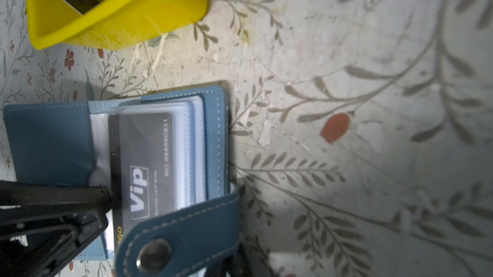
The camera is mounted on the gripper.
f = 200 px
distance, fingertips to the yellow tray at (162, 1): 10.3 cm.
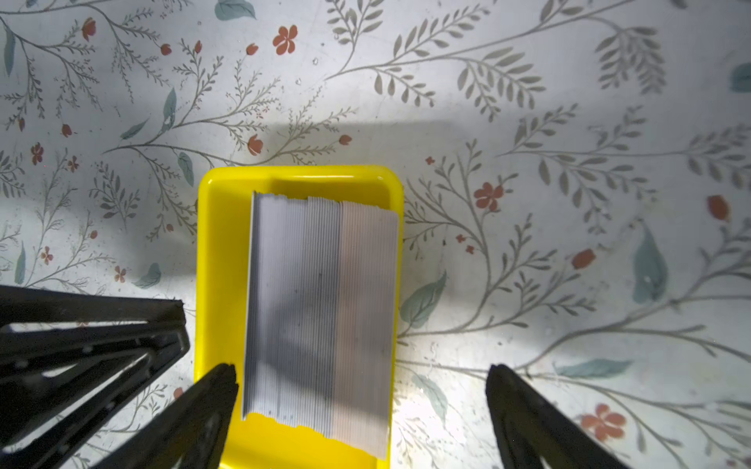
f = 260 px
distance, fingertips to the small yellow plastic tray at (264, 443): 7.2 cm.
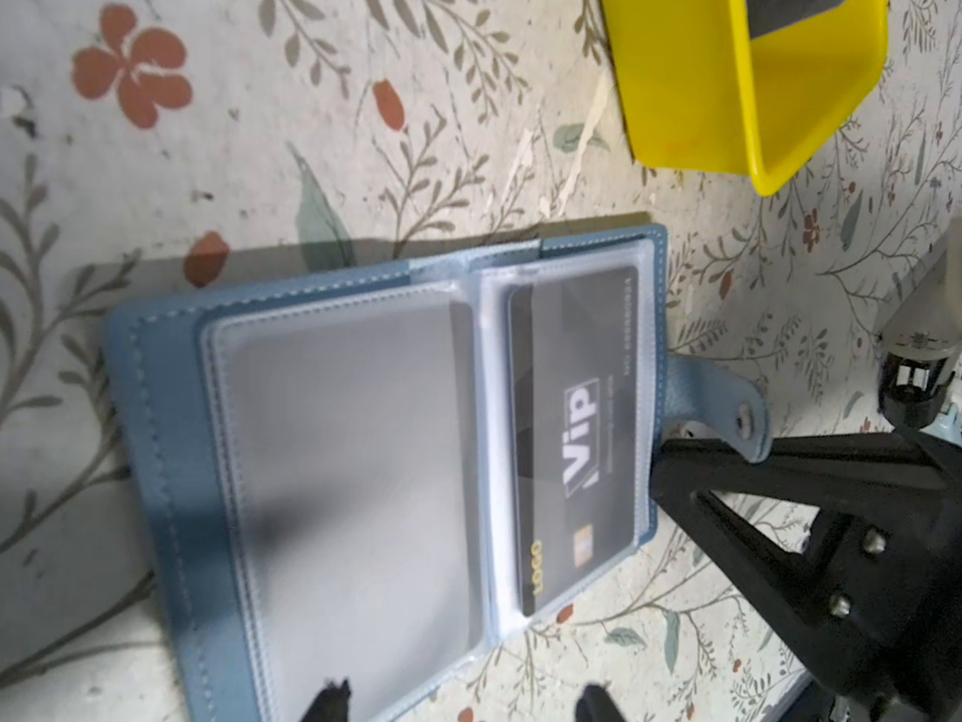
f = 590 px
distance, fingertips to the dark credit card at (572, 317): 9.8 cm.
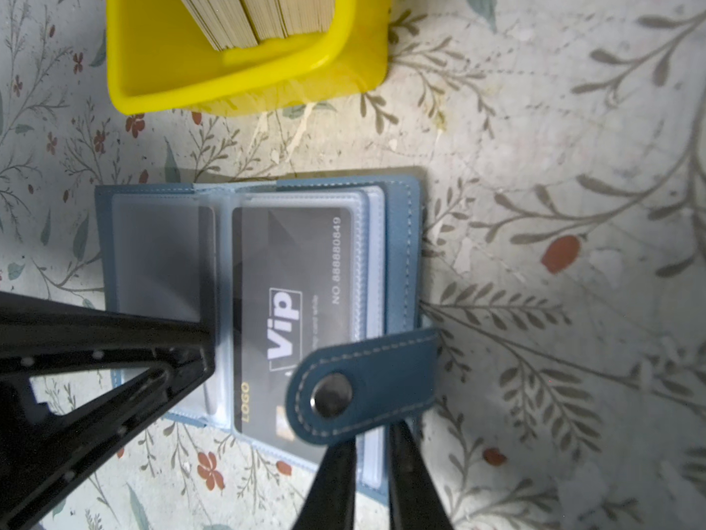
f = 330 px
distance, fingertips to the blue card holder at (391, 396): 2.1 cm.
